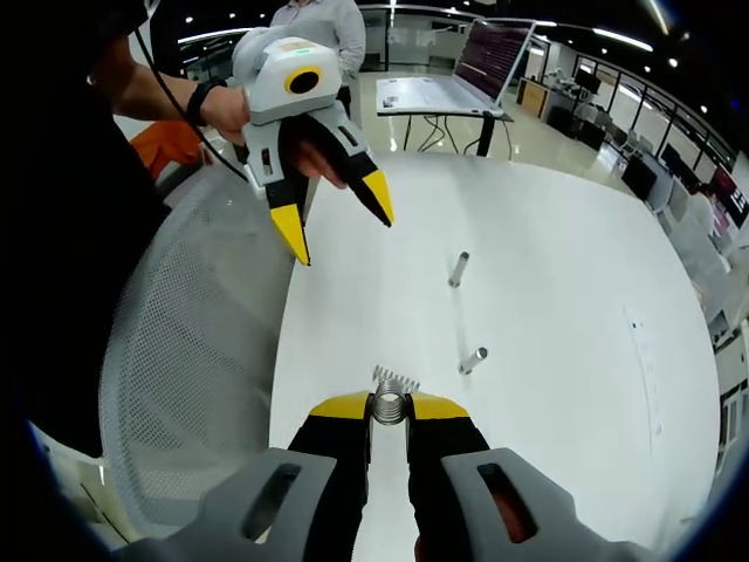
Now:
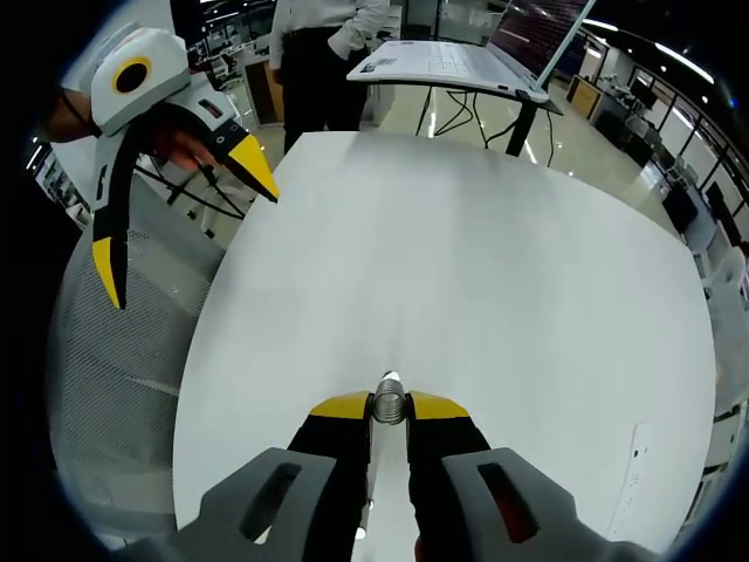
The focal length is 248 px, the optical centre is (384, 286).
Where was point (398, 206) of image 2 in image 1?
[422, 193]
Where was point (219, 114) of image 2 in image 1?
moved
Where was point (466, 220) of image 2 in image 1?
[465, 197]
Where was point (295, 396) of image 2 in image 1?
[395, 303]
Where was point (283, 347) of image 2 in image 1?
[377, 275]
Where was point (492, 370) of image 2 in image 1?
[509, 269]
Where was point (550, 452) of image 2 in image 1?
[567, 317]
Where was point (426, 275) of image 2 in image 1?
[453, 226]
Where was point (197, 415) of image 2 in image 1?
[305, 347]
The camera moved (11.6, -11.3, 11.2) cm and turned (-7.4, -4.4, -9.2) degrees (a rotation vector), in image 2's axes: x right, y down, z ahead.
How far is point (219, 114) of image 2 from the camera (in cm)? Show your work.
Same point in image 1: it moved, so can't triangulate
Depth ≈ 10.7 cm
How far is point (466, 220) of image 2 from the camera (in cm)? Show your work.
Same point in image 1: (465, 197)
Lens distortion: too large to triangulate
Depth ≈ 28.4 cm
